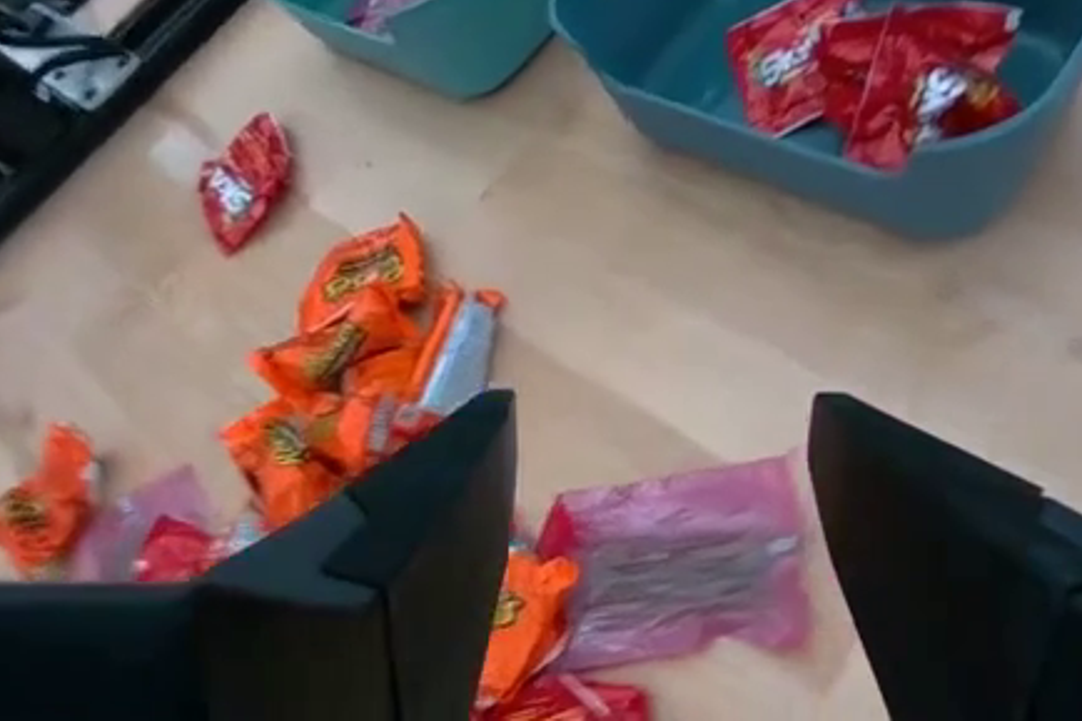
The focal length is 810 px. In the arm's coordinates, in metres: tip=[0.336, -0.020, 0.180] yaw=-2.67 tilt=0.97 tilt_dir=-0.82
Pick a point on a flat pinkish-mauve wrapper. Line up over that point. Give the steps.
Flat pinkish-mauve wrapper: pixel (669, 567)
Where the gripper would land: (847, 627)
Error right in the image ≈ -0.056 m
Error up in the image ≈ 0.021 m
Image right, in the arm's axes = (cos(yaw), sin(yaw)) = (cos(-2.67), sin(-2.67)) = (-0.891, -0.454)
Image up, in the arm's axes = (-sin(yaw), cos(yaw)) = (0.454, -0.891)
Move = error right * image right + error up * image up = -0.056 * (-0.891, -0.454) + 0.021 * (0.454, -0.891) = (0.059, 0.007) m
New position = tip + move = (0.336, -0.020) + (0.059, 0.007) = (0.395, -0.013) m
Length of the move = sqrt(0.059^2 + 0.007^2) = 0.059 m
Lined up before the move (within 0.02 m)? 0.059 >= 0.02, so no
